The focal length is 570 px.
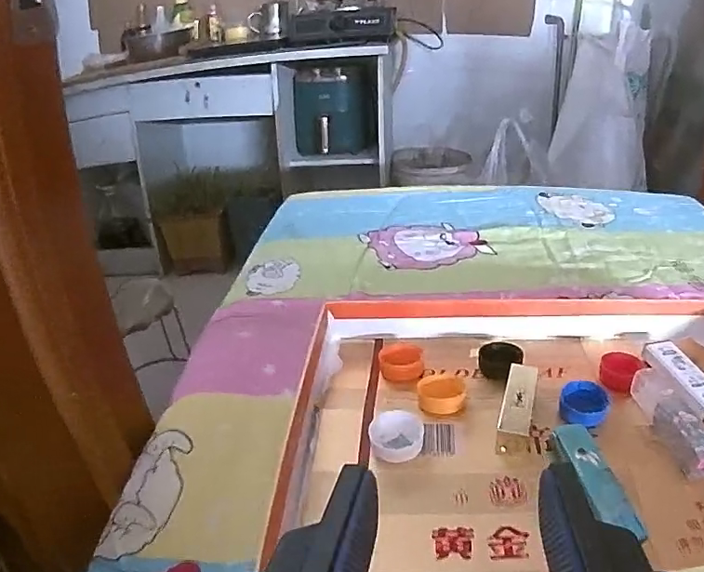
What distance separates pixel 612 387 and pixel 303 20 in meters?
1.521

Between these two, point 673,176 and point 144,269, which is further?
point 144,269

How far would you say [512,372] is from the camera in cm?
32.8

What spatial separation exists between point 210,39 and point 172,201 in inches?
24.05

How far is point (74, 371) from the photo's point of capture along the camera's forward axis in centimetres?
28.1

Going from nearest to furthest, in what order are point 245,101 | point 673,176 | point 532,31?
point 673,176, point 245,101, point 532,31

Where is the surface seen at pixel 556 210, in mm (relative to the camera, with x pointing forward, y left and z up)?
(621, -231, 89)

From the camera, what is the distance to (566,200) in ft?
2.125

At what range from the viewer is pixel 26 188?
239mm

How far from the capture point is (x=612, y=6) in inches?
72.02

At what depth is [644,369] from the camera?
32.0 cm

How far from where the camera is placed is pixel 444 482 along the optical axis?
0.285 m

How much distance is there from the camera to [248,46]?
1620 mm

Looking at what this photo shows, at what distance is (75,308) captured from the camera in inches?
11.17

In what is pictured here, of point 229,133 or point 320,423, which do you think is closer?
point 320,423

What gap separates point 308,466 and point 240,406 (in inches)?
3.16

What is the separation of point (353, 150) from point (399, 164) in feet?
0.782

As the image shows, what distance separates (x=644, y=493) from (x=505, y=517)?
7.8 centimetres

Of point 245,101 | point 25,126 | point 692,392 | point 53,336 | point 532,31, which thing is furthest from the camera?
point 532,31

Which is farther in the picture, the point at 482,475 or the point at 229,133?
the point at 229,133

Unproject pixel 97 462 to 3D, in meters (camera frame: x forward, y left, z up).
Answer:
(0.293, 0.150, -0.095)

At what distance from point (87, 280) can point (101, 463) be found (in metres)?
0.102

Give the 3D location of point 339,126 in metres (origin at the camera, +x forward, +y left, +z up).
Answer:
(1.803, 0.051, 0.512)
